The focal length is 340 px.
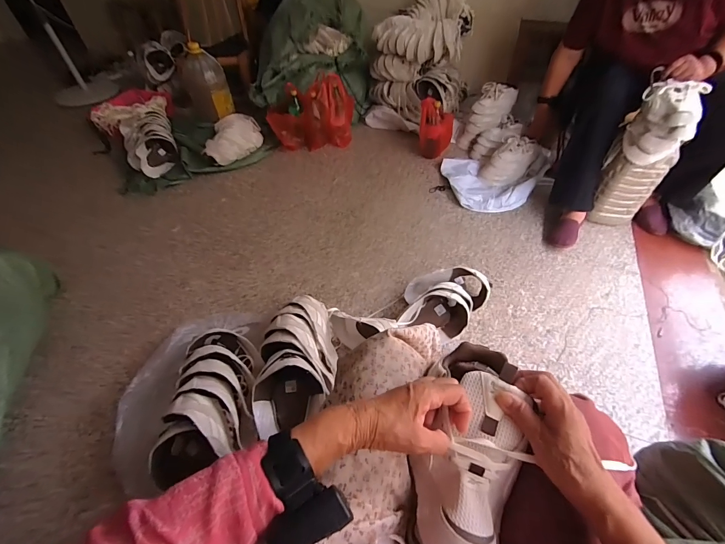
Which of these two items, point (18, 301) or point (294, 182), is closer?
point (18, 301)

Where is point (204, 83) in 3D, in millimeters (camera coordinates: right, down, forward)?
(-742, -884, 1592)

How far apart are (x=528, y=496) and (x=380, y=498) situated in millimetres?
162

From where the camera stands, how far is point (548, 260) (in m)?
1.167

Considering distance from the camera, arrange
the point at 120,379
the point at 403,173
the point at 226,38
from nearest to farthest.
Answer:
the point at 120,379, the point at 403,173, the point at 226,38

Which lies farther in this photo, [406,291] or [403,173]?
[403,173]

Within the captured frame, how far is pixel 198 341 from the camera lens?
86.9 centimetres

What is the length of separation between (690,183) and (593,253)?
395 mm

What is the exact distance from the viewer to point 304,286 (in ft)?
3.598

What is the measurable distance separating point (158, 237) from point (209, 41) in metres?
1.269

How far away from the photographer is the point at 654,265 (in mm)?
1171

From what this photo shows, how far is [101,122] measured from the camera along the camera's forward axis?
158.4 cm

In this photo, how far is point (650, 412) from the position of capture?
2.747ft

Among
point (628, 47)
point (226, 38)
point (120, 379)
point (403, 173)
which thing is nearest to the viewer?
point (120, 379)

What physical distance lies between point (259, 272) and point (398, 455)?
865 millimetres

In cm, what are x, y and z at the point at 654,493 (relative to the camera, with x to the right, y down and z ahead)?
(51.1, 38.8, 59.3)

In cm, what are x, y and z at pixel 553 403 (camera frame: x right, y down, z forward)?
(19.8, 13.6, 35.2)

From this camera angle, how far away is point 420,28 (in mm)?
1546

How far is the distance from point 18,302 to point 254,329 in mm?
609

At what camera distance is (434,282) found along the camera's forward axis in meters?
1.011

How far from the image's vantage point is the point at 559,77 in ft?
4.304

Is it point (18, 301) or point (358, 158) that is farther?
point (358, 158)

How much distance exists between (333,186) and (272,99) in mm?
582
